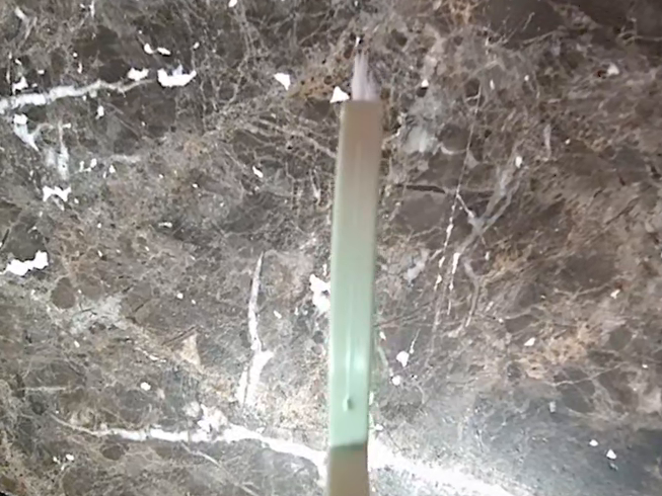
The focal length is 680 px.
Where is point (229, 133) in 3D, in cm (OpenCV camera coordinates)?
(-4.8, -4.8, 33.4)

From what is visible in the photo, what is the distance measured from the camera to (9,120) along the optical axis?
387 millimetres

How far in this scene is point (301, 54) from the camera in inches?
12.51

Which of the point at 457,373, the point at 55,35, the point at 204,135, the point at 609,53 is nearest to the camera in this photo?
the point at 609,53

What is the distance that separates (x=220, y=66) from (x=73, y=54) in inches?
3.43

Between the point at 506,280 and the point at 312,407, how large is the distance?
0.353 feet

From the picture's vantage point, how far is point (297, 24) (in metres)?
0.318

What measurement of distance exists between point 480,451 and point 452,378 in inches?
1.30

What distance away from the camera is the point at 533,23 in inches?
10.99

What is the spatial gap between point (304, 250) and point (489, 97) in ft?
0.335

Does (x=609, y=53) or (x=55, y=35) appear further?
(x=55, y=35)

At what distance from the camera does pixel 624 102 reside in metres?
0.267

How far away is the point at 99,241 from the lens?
0.368 meters

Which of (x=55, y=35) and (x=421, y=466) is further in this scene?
(x=55, y=35)

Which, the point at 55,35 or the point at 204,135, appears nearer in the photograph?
the point at 204,135

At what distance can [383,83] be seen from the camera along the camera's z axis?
303 millimetres

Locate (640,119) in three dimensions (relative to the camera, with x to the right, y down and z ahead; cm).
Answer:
(11.7, -4.3, 26.5)

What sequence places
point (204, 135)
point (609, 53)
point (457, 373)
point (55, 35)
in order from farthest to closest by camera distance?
point (55, 35) → point (204, 135) → point (457, 373) → point (609, 53)

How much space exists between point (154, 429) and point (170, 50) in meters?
0.181

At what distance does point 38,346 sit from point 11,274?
4.1 centimetres

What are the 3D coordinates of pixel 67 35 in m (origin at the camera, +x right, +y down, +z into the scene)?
(-0.134, -0.097, 0.367)

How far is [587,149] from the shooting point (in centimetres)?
27.3

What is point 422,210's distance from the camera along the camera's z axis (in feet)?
0.982
